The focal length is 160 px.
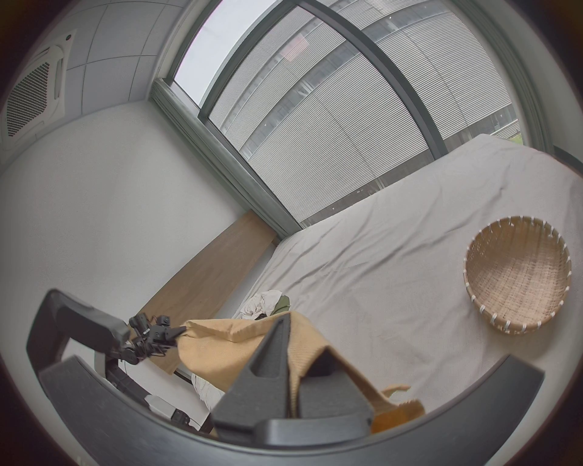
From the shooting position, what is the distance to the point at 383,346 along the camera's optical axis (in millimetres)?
300

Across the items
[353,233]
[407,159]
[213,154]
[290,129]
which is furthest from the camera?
[213,154]

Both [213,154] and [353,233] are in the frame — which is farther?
[213,154]

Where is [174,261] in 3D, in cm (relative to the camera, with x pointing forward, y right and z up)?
(96.8, -83.6, -20.0)

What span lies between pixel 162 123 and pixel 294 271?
80.55 inches

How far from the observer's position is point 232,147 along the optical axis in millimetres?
1433

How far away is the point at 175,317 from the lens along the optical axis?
0.783 m

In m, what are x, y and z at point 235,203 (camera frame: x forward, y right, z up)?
(1.578, -0.580, 0.312)

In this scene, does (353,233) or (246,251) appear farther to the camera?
(246,251)

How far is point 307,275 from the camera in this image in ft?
2.655

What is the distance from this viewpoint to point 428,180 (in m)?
0.669

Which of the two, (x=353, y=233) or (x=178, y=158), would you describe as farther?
(x=178, y=158)

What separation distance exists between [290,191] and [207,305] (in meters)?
1.207

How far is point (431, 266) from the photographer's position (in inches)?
14.20

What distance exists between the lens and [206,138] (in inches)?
49.24

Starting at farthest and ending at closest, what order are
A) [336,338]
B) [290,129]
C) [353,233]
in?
[290,129] > [353,233] > [336,338]

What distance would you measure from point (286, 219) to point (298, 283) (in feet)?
2.754

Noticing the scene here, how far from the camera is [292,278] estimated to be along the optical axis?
0.902m

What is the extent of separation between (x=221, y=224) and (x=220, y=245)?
0.242 m

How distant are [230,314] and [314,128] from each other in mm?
1559

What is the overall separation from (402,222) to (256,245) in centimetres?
119.0

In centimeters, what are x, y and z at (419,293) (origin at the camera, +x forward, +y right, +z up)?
(33.5, 34.7, -16.3)

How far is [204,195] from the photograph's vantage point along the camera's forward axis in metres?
1.349
